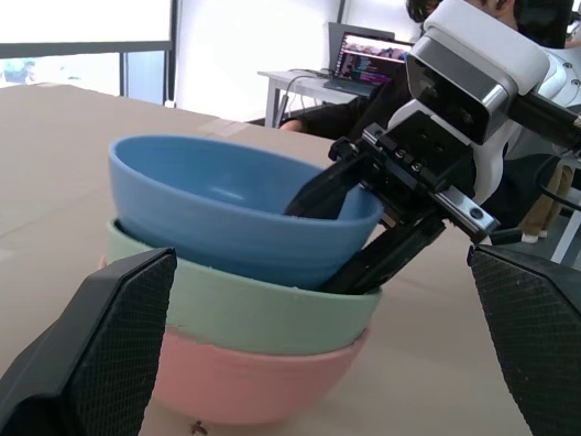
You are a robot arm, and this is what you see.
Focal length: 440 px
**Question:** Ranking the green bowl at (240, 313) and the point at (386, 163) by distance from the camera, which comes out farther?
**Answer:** The point at (386, 163).

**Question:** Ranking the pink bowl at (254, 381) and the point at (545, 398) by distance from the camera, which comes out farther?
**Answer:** The pink bowl at (254, 381).

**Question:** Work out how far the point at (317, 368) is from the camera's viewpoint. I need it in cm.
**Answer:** Approx. 17.8 centimeters.

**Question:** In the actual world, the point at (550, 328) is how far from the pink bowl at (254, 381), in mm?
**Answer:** Approx. 123 millimeters.

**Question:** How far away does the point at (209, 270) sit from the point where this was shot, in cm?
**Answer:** Approx. 15.5 centimeters.

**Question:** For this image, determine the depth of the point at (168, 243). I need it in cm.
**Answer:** Approx. 16.9 centimeters.

